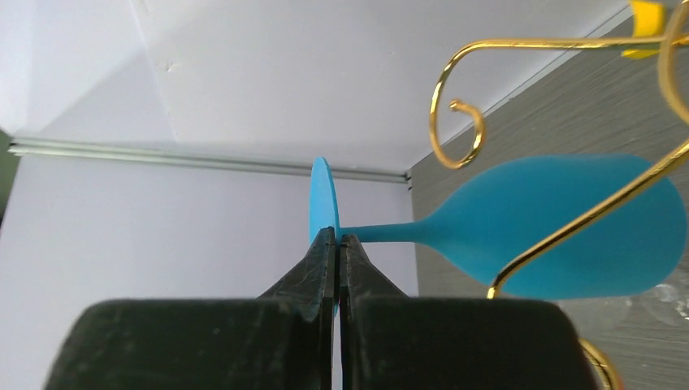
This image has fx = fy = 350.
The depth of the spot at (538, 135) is 0.544m.
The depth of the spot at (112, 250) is 0.781m.
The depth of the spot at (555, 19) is 0.453m.
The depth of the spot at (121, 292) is 0.765m.
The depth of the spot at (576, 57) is 0.486m.
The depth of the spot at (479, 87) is 0.603m.
